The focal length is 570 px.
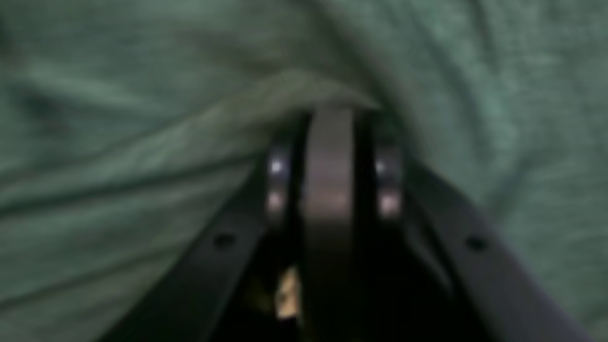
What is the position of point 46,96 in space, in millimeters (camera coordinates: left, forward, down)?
(53, 122, -15)

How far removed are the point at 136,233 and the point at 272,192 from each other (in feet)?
0.125

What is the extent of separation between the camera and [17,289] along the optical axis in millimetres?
120

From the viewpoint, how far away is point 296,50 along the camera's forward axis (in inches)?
4.60

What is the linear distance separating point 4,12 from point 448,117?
93 mm

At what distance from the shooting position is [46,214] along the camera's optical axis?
11.6 centimetres

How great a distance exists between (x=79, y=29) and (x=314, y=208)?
6.6cm

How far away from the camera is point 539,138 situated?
114mm

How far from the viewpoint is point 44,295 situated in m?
0.120

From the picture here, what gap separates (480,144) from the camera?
112 mm

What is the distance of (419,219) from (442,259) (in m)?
0.010

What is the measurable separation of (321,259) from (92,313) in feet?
0.184

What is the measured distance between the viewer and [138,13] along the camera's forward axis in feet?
0.399

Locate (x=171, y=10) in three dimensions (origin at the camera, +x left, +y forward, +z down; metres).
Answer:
(0.027, 0.121, -0.033)

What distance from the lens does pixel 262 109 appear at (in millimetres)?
114

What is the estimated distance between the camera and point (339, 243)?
9.3cm

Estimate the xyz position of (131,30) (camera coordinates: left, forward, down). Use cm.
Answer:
(3.5, 12.2, -2.9)

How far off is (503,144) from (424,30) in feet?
0.095
